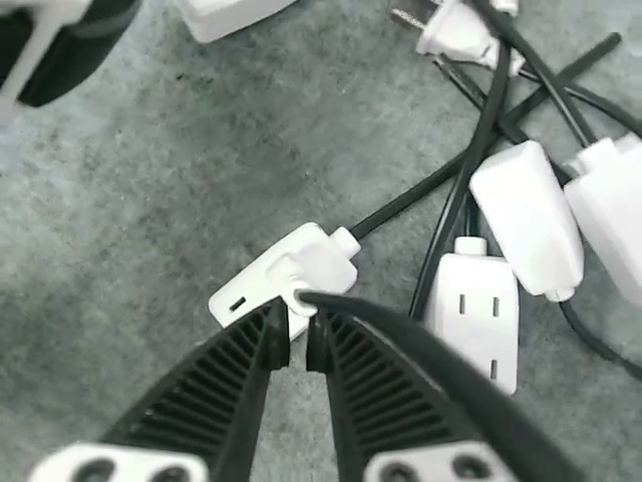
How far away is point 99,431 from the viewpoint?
0.579ft

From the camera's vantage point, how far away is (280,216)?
180 millimetres

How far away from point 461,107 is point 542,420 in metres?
0.127

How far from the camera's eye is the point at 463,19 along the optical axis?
0.560 ft

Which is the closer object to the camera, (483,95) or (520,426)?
(520,426)

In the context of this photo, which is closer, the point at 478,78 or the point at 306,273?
the point at 306,273

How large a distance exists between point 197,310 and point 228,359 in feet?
0.265

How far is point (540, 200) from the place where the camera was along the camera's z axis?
0.148m

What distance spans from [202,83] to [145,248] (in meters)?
0.069

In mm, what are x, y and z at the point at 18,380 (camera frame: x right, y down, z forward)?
(-122, 54, 177)

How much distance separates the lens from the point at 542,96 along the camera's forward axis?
0.174m

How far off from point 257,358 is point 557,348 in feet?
0.424

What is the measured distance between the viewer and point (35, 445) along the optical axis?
17.6 centimetres

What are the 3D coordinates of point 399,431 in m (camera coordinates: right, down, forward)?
(0.013, 0.035, 0.085)

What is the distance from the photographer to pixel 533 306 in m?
0.179

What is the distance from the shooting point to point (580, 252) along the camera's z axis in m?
0.158

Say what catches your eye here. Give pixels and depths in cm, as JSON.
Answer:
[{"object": "slotted socket", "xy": [471, 316], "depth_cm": 16.0}, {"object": "tipped socket", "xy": [286, 272], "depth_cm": 15.9}]

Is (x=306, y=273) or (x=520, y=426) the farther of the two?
(x=306, y=273)
